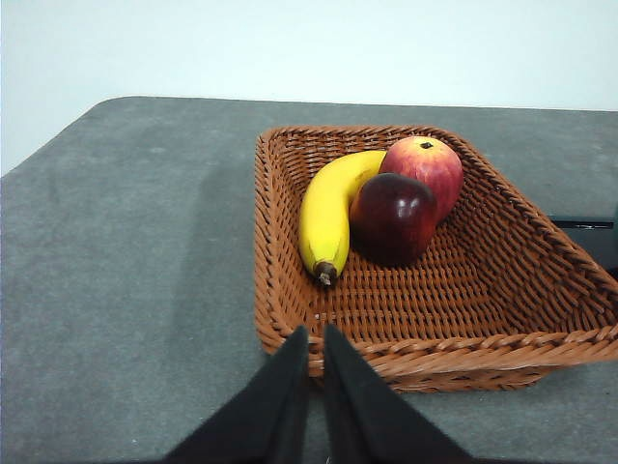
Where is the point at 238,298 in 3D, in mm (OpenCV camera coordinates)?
(-56, 47, 315)

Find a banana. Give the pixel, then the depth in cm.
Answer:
(328,214), 32.1 cm

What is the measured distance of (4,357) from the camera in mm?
264

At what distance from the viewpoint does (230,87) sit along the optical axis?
709mm

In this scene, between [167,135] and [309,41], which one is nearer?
[167,135]

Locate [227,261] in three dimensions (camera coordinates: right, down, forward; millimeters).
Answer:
(-71, 23, 352)

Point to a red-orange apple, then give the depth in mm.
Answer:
[425,169], 345 mm

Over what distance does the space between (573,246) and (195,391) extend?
0.793ft

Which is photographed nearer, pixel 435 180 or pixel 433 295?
pixel 433 295

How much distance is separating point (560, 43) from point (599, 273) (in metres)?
0.599

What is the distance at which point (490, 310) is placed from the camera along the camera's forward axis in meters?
0.301

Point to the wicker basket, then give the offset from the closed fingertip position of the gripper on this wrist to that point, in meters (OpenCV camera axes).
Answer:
[425, 349], offset (0.048, 0.023, 0.076)

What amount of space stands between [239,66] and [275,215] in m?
0.477

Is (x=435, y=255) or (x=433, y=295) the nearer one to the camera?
(x=433, y=295)

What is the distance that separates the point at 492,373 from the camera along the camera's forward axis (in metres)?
0.241

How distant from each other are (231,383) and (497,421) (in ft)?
0.490

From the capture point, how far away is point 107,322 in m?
0.291

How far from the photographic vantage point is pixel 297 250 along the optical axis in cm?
31.9

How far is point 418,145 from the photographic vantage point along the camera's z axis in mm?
363

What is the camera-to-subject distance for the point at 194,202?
0.430 metres

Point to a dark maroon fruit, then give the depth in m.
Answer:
(391, 217), 0.307 m
